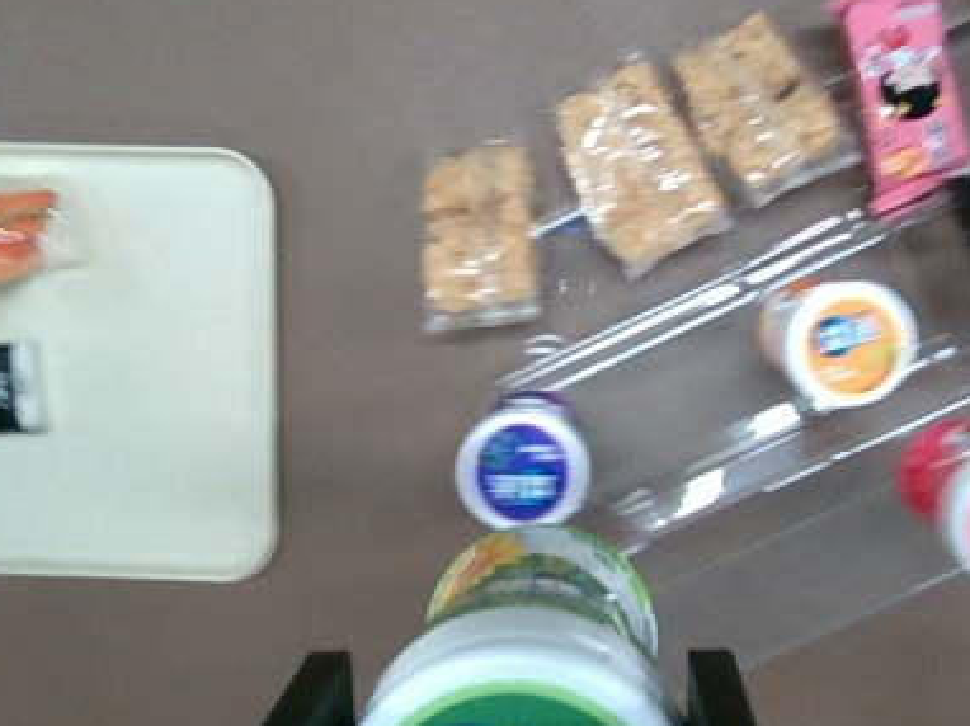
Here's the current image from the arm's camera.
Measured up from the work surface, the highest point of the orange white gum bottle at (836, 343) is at 17.2 cm.
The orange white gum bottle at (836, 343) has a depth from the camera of 42.6 cm.
